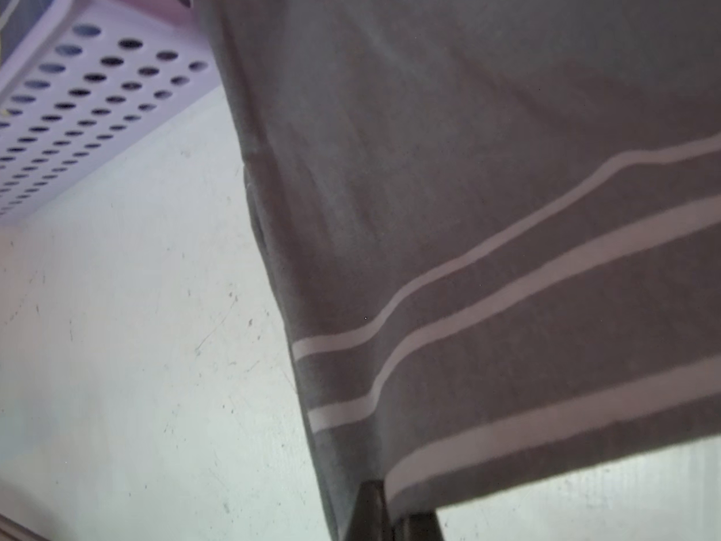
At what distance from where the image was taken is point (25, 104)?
190 millimetres

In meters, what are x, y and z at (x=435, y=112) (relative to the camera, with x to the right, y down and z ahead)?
(0.024, -0.047, 0.122)

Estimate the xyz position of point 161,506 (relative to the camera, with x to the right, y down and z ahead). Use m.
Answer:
(-0.149, 0.169, 0.310)

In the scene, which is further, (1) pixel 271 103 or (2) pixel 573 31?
(1) pixel 271 103

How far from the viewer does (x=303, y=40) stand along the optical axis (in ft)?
0.49

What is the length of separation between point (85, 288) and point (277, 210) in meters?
0.25

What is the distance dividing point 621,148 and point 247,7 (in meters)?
0.15

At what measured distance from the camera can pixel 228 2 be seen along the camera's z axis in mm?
166

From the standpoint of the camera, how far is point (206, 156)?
235 millimetres

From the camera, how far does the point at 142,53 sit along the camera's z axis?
0.17 metres

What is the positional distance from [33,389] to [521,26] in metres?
0.50

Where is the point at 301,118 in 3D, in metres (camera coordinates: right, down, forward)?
(-0.021, -0.053, 0.152)

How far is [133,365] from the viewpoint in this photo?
12.03 inches

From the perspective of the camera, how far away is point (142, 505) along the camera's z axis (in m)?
0.33

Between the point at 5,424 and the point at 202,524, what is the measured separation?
32.0 cm

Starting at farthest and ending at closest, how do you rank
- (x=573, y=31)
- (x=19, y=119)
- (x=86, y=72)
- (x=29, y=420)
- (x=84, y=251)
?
(x=29, y=420) > (x=84, y=251) > (x=19, y=119) > (x=86, y=72) > (x=573, y=31)

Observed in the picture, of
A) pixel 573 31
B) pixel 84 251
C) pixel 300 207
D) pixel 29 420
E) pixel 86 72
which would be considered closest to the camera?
pixel 573 31

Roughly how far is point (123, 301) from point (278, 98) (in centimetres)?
21.5

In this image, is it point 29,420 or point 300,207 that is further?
point 29,420

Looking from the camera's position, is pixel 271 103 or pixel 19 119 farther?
pixel 19 119

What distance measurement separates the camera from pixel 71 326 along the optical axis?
0.35 meters

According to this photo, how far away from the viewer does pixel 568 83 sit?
10.5 centimetres

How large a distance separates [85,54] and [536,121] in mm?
172
